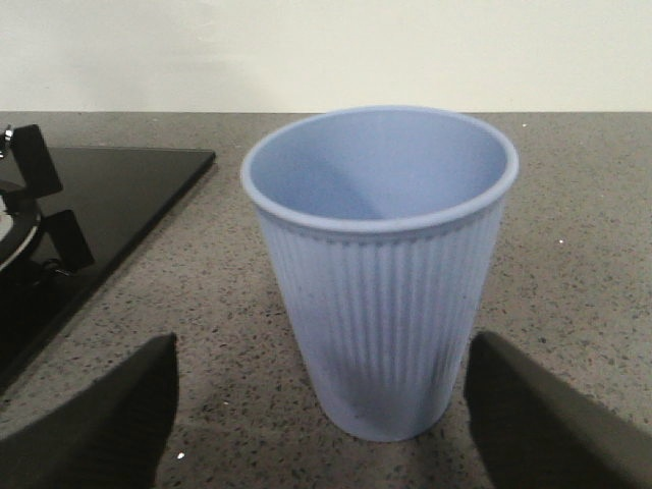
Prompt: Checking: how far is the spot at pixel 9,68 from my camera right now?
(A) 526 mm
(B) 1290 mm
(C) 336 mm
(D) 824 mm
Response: A

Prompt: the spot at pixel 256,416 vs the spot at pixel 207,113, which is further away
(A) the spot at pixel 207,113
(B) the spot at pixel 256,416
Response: A

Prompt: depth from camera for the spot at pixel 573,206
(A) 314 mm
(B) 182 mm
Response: A

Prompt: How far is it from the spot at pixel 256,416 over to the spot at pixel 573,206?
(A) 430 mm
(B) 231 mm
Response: B

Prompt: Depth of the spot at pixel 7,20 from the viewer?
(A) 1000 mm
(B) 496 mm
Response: B

